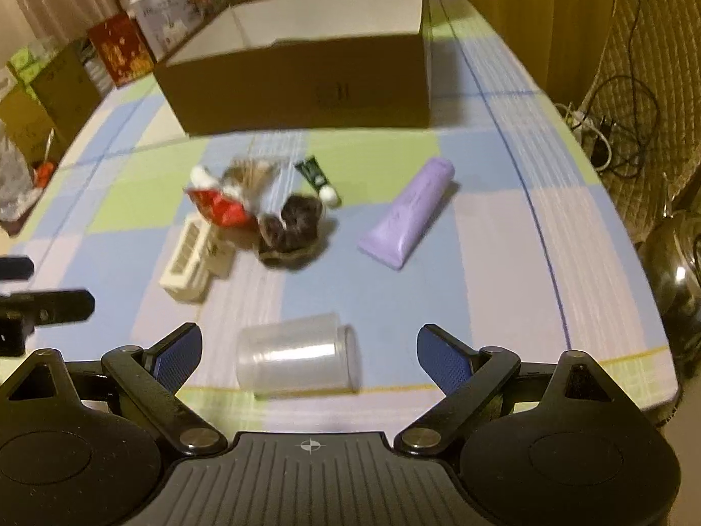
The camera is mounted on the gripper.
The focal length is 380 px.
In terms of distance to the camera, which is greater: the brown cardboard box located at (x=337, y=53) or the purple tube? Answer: The brown cardboard box sits farther back.
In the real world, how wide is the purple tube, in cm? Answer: The purple tube: about 3 centimetres.
